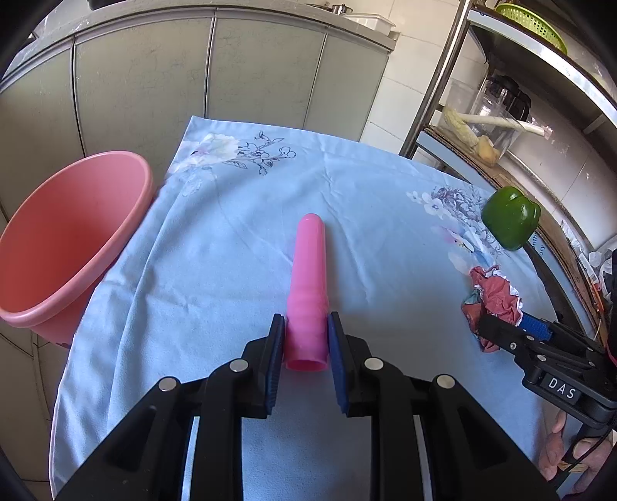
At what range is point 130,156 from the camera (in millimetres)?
188

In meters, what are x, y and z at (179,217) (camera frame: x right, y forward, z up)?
(-0.095, 0.159, 0.033)

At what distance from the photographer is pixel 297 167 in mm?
243

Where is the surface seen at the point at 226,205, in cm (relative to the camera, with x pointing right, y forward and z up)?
(-6.6, 18.5, 4.6)

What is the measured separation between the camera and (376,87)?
2.779 feet

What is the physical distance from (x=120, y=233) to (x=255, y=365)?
0.131 meters

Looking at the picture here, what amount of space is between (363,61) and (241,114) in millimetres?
558

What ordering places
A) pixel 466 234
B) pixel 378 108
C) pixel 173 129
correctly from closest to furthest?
pixel 466 234
pixel 173 129
pixel 378 108

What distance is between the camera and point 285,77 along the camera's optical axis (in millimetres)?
623

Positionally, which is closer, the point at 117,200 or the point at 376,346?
the point at 376,346

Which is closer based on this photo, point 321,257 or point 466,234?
point 321,257

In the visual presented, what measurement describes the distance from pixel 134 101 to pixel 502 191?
2.722ft

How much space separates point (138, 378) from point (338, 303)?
0.129m

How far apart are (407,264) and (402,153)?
48.5 centimetres

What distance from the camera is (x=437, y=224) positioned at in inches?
9.75

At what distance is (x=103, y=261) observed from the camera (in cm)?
11.4

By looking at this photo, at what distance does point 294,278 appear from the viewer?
0.138 metres

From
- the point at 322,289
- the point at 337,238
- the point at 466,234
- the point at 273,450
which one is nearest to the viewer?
the point at 273,450

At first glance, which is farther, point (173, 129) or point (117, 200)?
point (173, 129)

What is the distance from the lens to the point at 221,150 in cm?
22.9

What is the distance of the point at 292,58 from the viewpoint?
573 mm

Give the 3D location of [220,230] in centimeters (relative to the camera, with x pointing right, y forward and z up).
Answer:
(-6.4, 16.7, 2.3)

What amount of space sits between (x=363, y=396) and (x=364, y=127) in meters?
1.226
